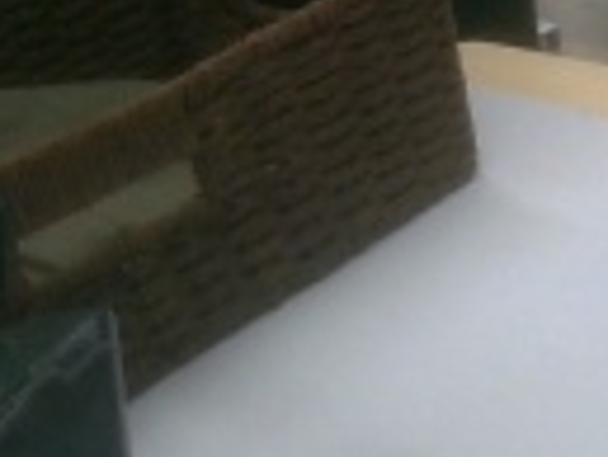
What's the length of the vector from the spot at pixel (110,237) to the spot at pixel (209,115) in centimeters? -> 6.1 centimetres
What's the length of the vector from the spot at pixel (605,421) to the spot at pixel (520,412) in centimeters? -> 3.2 centimetres
What's the length of the vector from the spot at pixel (176,275) to the spot at pixel (21,383) in centimeters? -> 36.1 centimetres
How far back from the lens is the spot at pixel (209,115) in centimeters? -> 42.2 centimetres
How far back from the spot at pixel (605,421) is the spot at pixel (450,204) along the optical axis in centimeters? -> 15.9 centimetres
the camera and the spot at pixel (110,237) less than 20 centimetres apart? Reply YES or NO. -> NO
Which of these is closer to the viewer: the spot at pixel (520,412) or the spot at pixel (21,383)? -> The spot at pixel (21,383)
The spot at pixel (176,275): less than 26 centimetres from camera? Reply YES or NO. -> NO
